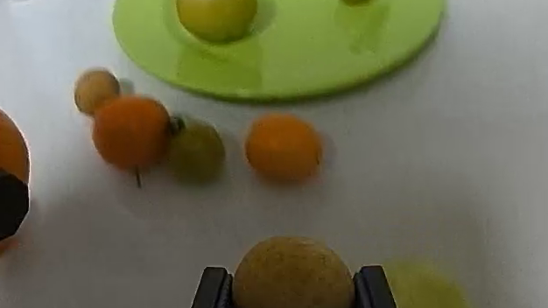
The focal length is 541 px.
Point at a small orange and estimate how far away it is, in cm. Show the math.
Location: (281, 146)
Edges: (244, 149), (324, 149)
Span in the image = 324 − 244 = 80 px
Physical span ≈ 3.8 cm
Distance = focal length × physical span ÷ span in the image = 541 × 3.8 ÷ 80 = 25.7 cm
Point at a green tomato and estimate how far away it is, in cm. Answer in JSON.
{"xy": [197, 151], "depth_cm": 25.7}
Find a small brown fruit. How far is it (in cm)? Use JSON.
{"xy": [95, 88], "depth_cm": 29.6}
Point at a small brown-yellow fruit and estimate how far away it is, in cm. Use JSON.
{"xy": [292, 300], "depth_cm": 10.8}
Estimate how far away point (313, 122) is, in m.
0.296
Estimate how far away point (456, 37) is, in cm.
34.2
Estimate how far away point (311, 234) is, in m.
0.247
